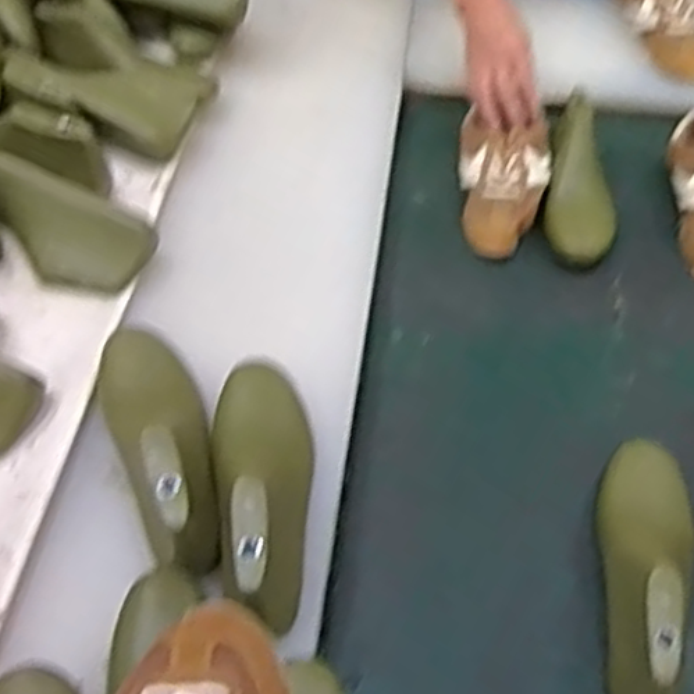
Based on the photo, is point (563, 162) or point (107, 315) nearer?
point (107, 315)

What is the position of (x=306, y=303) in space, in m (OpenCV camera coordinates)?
(-0.039, -0.043, 0.945)

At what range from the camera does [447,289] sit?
1.016 metres

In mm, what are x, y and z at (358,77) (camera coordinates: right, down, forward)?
(16, -353, 1229)

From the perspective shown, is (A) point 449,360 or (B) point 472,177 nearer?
(A) point 449,360

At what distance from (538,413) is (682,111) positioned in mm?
477

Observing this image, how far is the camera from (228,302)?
934 millimetres

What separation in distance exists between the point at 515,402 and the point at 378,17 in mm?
690

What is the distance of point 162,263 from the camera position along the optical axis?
95.5cm

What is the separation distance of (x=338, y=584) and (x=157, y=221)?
0.438 metres

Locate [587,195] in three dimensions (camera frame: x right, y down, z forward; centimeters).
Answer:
(27.3, -17.1, 104.4)

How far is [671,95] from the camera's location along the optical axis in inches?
45.80

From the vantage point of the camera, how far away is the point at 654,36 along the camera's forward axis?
47.74 inches

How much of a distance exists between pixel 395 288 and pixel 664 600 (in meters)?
0.458

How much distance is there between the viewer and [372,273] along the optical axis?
0.985m

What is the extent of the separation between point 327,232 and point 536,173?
258 millimetres

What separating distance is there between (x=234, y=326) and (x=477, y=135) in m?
0.409

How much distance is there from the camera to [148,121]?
1.066 meters

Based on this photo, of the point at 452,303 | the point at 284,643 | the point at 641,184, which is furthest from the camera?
the point at 641,184

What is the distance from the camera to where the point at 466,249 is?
1057 millimetres

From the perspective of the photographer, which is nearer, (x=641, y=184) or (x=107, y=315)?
(x=107, y=315)

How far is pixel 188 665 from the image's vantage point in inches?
18.45

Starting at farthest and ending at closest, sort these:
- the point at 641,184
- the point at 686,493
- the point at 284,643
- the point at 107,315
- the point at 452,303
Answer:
the point at 641,184 > the point at 452,303 > the point at 107,315 > the point at 686,493 > the point at 284,643
